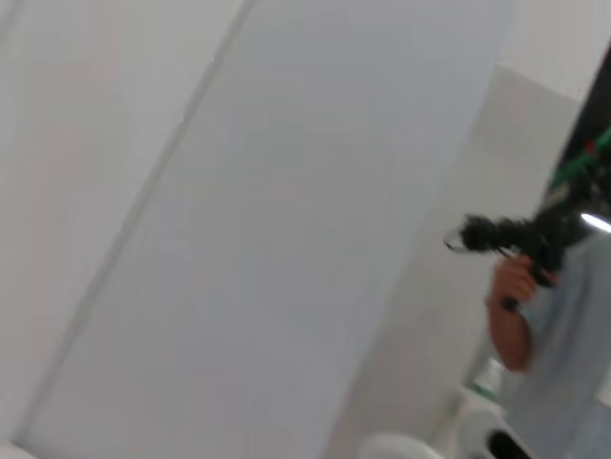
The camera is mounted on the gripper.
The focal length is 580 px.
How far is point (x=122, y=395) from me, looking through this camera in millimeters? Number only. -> 807
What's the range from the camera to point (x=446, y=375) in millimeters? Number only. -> 1700
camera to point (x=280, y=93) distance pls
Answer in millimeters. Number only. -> 862
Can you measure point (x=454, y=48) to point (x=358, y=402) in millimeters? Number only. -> 1102
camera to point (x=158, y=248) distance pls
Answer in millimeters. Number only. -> 839
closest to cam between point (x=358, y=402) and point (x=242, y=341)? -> point (x=242, y=341)
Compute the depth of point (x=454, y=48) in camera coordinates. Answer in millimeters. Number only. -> 877
